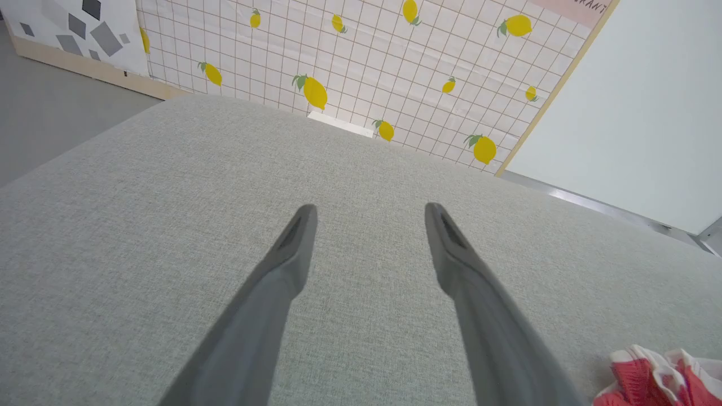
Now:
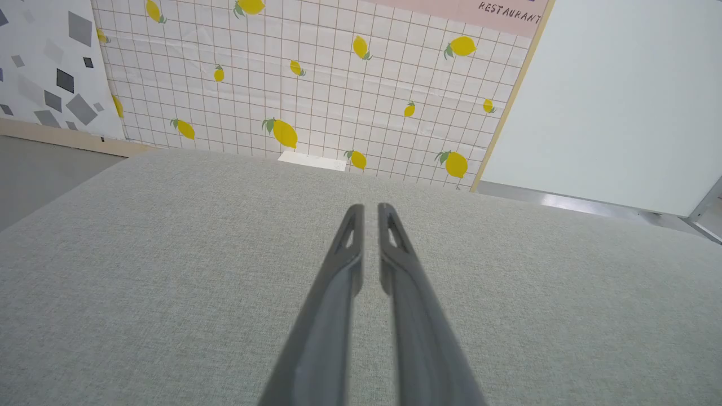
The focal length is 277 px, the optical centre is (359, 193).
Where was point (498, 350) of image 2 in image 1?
[559, 346]
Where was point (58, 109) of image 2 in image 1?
[82, 36]
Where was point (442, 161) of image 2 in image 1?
[471, 144]
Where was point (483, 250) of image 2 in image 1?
[537, 245]
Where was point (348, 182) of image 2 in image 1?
[398, 156]
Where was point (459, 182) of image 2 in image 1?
[483, 168]
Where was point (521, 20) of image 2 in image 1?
[585, 7]
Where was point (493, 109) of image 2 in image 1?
[535, 98]
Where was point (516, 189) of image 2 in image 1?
[536, 183]
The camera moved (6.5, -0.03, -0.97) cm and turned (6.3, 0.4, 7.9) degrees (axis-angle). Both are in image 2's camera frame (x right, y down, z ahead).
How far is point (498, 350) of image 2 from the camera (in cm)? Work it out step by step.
Match in image 1: (559, 346)
Lens distortion: too large to triangulate
Estimated depth ≈ 20.6 cm
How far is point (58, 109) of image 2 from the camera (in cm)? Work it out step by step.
Match in image 1: (82, 36)
Lens distortion: too large to triangulate
Estimated depth ≈ 90.0 cm
